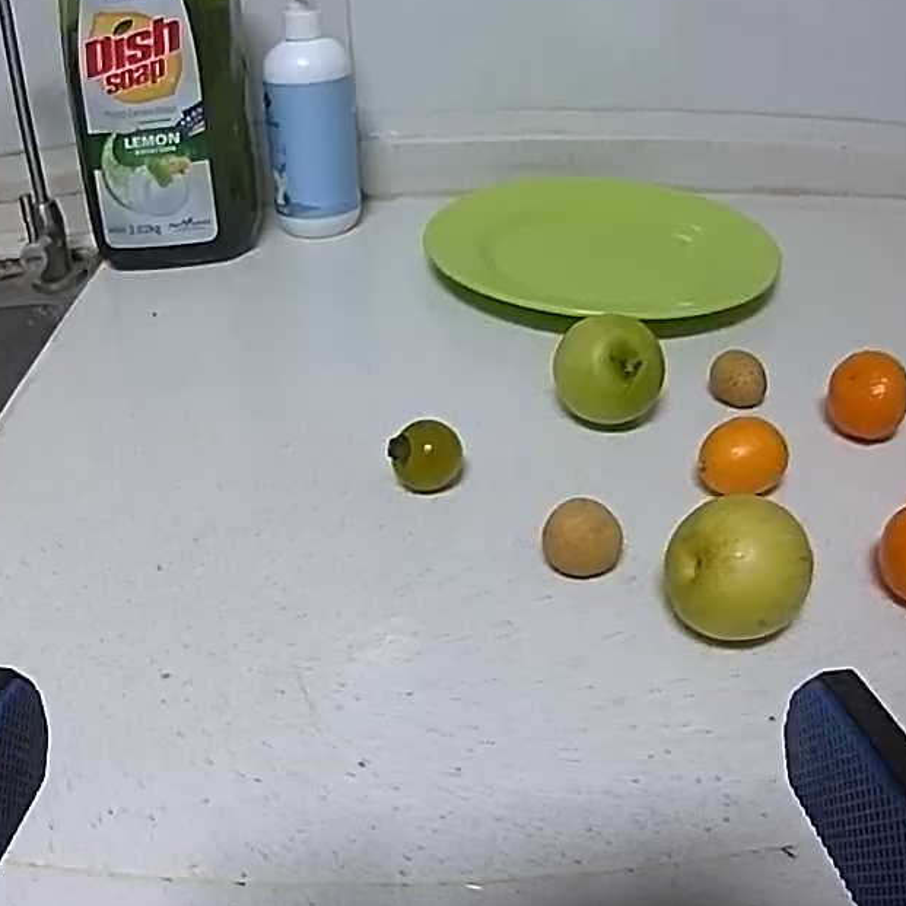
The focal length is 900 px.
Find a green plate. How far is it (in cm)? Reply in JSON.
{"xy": [568, 248], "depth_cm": 56.3}
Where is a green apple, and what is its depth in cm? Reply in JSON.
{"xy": [609, 361], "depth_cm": 37.9}
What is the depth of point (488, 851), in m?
0.229
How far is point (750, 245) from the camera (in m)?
0.536
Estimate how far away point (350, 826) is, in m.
0.238
